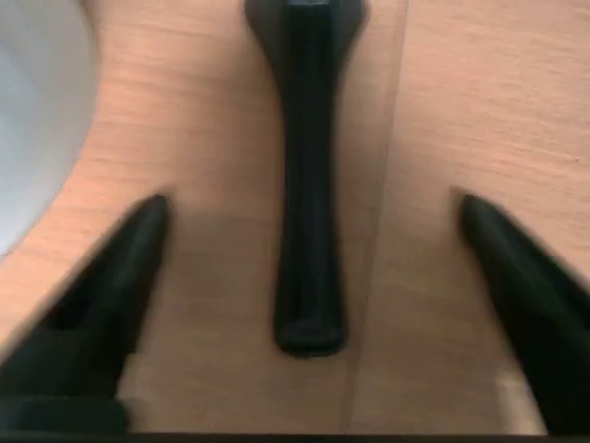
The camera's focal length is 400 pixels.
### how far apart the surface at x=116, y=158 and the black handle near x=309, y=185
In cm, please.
Approximately 7.2 centimeters.

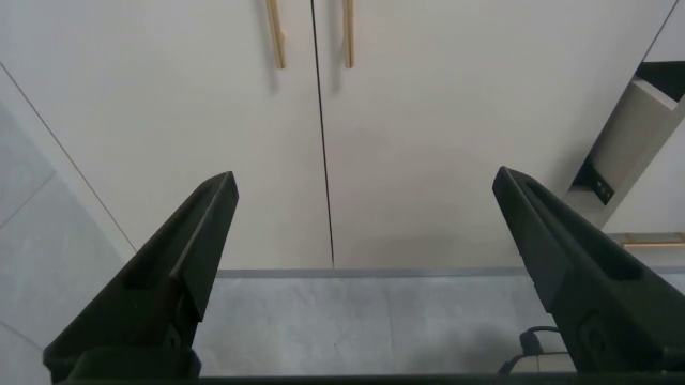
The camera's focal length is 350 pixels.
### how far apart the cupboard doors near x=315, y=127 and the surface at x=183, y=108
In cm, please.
Approximately 17.5 centimeters.

